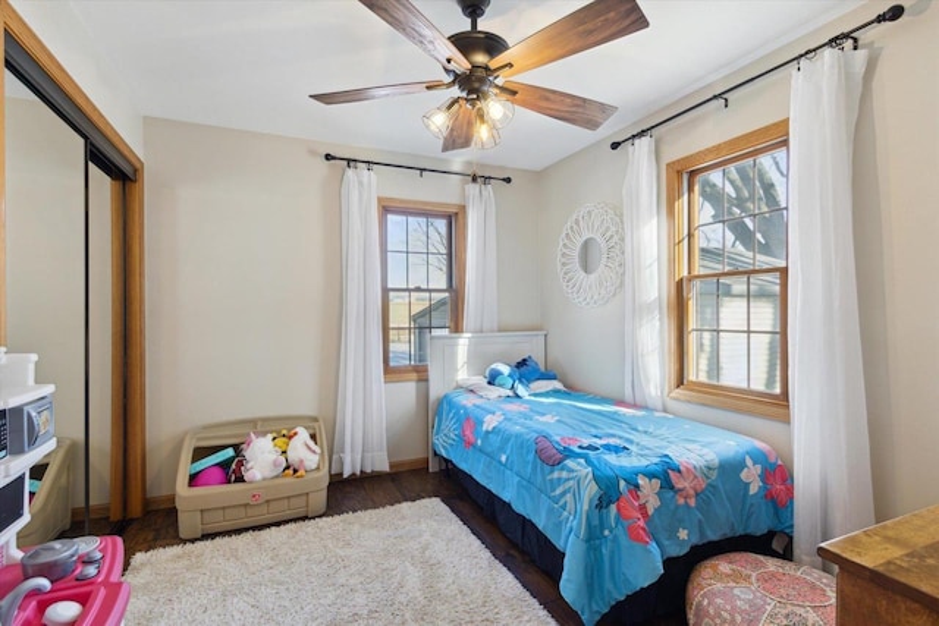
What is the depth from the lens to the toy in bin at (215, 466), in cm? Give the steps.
Opposite edges: (189, 485), (234, 448)
Real size across the view ≈ 36.7 cm
Size in pixels = √((234 − 189)² + (485 − 448)²) = 58 px
Focal length ≈ 450 px
Depth = focal length × real size ÷ size in pixels = 450 × 36.7 ÷ 58 = 284.7 cm
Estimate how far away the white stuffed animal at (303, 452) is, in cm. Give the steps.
Opposite edges: (302, 426), (302, 473)
Real size across the view ≈ 30.8 cm
Size in pixels = 473 − 426 = 47 px
Depth = focal length × real size ÷ size in pixels = 450 × 30.8 ÷ 47 = 294.9 cm
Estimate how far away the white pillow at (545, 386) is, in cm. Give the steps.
Opposite edges: (528, 387), (563, 384)
Real size across the view ≈ 28.7 cm
Size in pixels = √((563 − 528)² + (387 − 384)²) = 35 px
Depth = focal length × real size ÷ size in pixels = 450 × 28.7 ÷ 35 = 369.0 cm
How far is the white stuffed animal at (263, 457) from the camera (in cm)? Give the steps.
Opposite edges: (253, 433), (253, 482)
Real size across the view ≈ 31.4 cm
Size in pixels = 482 − 433 = 49 px
Depth = focal length × real size ÷ size in pixels = 450 × 31.4 ÷ 49 = 288.4 cm
